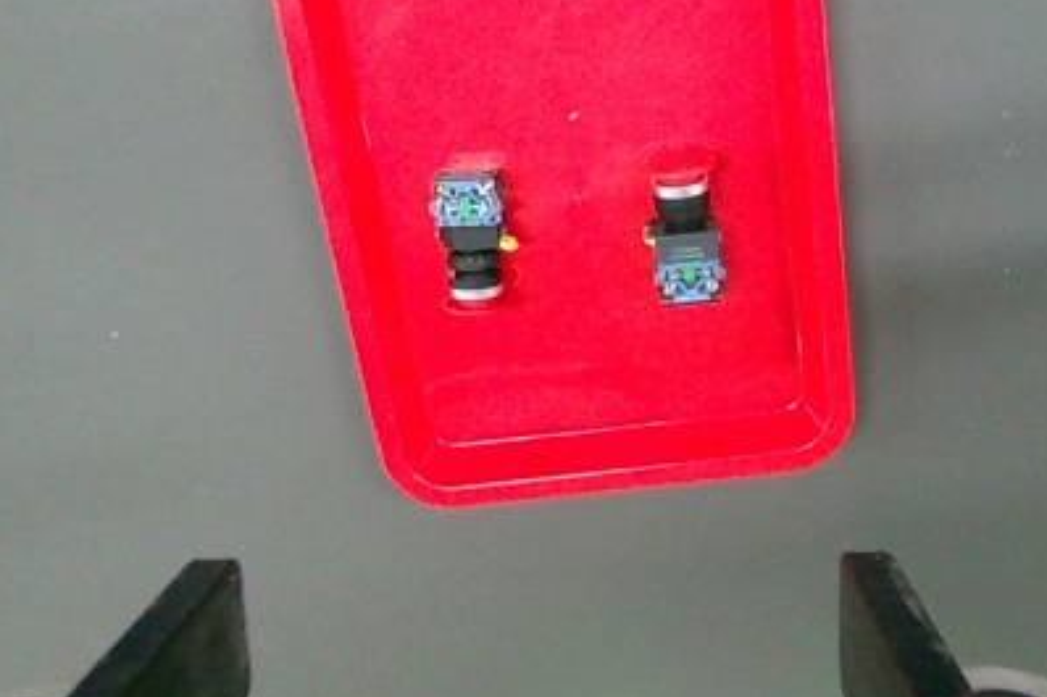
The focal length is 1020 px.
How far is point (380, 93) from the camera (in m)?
0.54
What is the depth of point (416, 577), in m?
0.64
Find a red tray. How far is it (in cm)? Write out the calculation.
Location: (564, 27)
Opposite edges: (326, 221), (833, 143)
Apparent span = sqrt((833 - 326)^2 + (221 - 143)^2) = 513 px
Physical span ≈ 27.1 cm
Distance = focal length * physical span / apparent span = 1020 * 27.1 / 513 = 53.9 cm
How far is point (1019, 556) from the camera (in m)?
0.61
